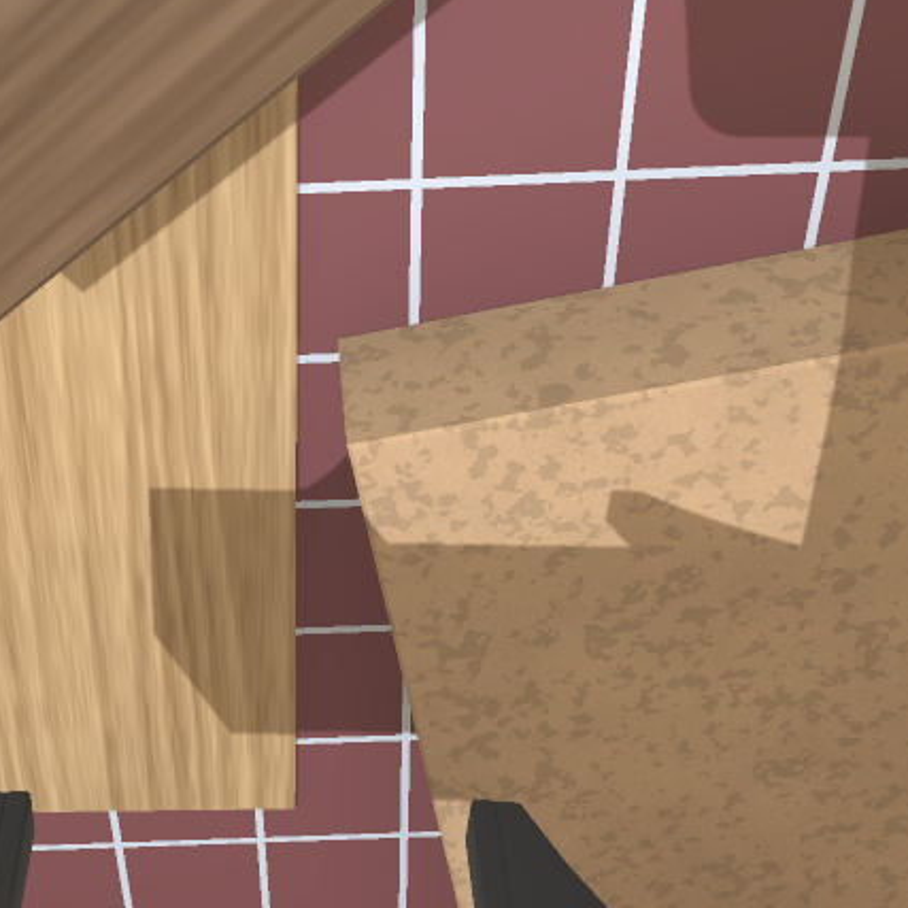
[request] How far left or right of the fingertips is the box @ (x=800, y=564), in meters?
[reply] Just about 0.093 m right.
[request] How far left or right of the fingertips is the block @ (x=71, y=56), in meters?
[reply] Just about 0.025 m left.
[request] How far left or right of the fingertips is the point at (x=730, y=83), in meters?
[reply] Just about 0.076 m right.
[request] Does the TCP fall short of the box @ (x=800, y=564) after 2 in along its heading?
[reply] yes
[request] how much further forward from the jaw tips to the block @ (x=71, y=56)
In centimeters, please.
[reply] Approx. 9.2 cm.
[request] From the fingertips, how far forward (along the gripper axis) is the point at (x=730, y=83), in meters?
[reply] The point at (x=730, y=83) is 0.133 m ahead.
